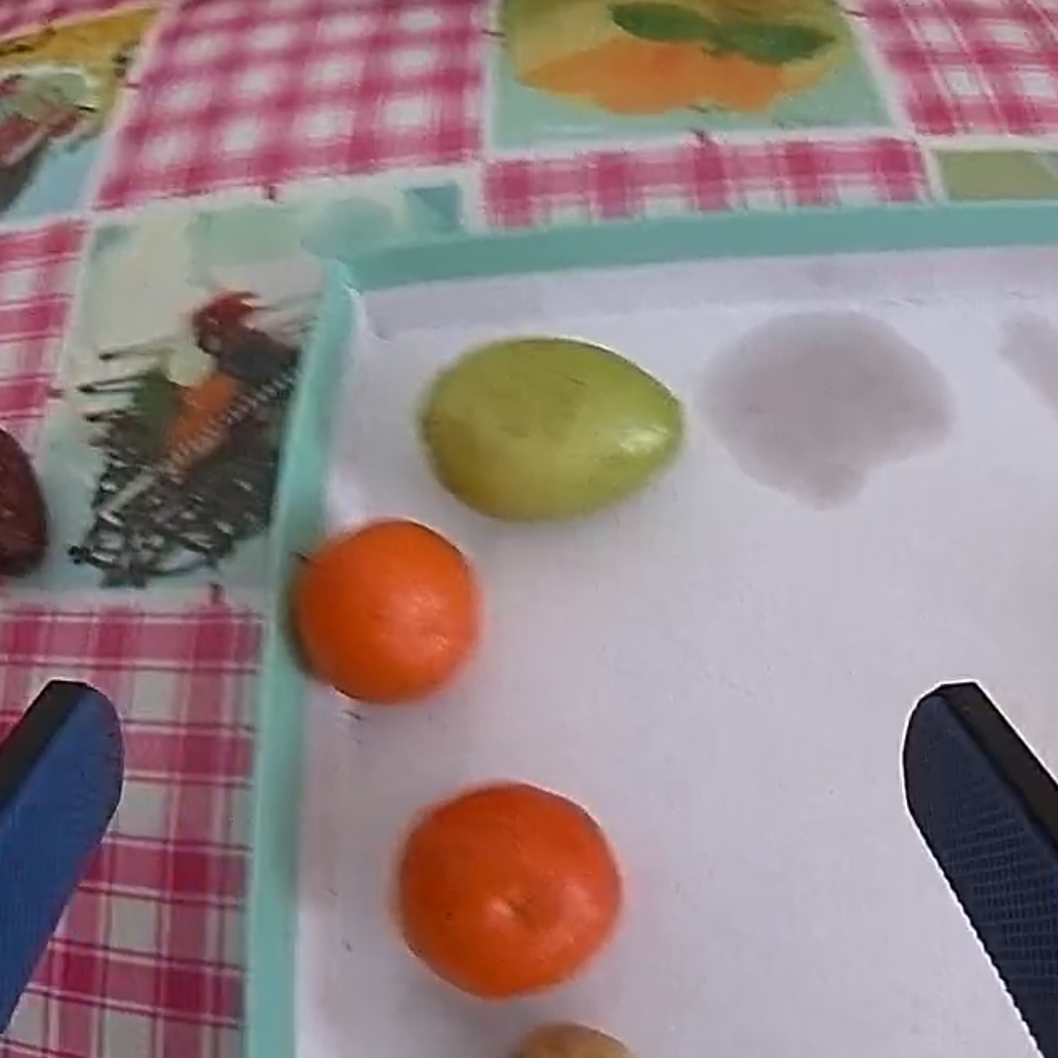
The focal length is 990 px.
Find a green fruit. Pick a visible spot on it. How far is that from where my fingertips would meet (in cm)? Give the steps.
Where the fingertips would meet: at (514, 688), depth: about 12.9 cm
Green fruit: at (541, 432), depth: about 18.5 cm
Forward = object depth - fingertip depth = 18.5 - 12.9 = 5.6 cm
Right of the fingertips: about 0.6 cm
Down from the fingertips: about -3.4 cm
Distance = sqrt(forward^2 + right^2 + down^2) = sqrt(5.6^2 + 0.6^2 + (-3.4)^2) = 6.6 cm
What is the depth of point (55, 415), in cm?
24.8
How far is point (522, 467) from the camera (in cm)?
18.6
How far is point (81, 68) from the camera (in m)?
0.32
